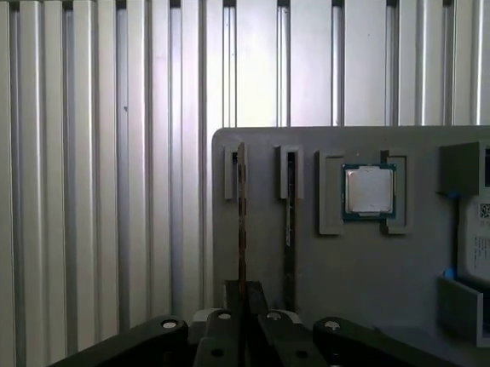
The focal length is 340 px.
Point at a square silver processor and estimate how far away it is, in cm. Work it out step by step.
Position in the image: (369, 183)
Opposite edges: (368, 165), (368, 215)
Span in pixels = 215 - 165 = 50 px
Physical span ~ 3.3 cm
Distance = focal length * physical span / span in pixels = 340 * 3.3 / 50 = 22.4 cm
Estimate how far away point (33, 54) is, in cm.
24.7
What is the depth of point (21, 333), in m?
0.25
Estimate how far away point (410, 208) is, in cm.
22.6
